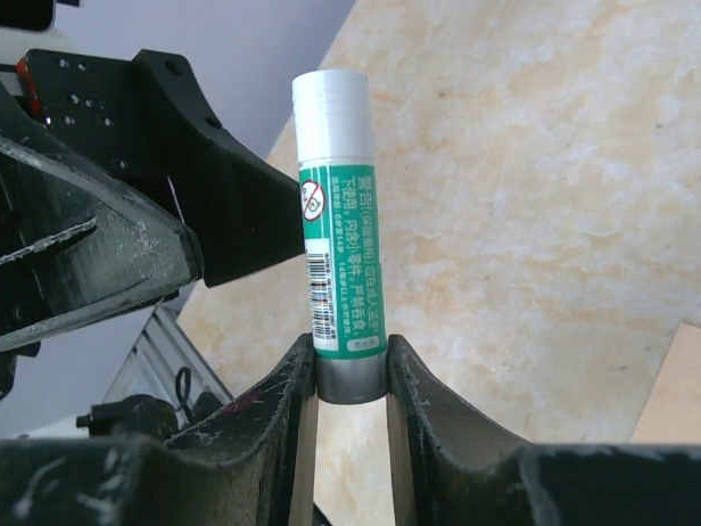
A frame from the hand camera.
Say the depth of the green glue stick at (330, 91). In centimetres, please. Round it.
Approx. 11cm.
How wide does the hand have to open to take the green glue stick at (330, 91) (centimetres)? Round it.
Approx. 2cm.
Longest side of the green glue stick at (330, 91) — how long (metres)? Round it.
Approx. 0.08m.
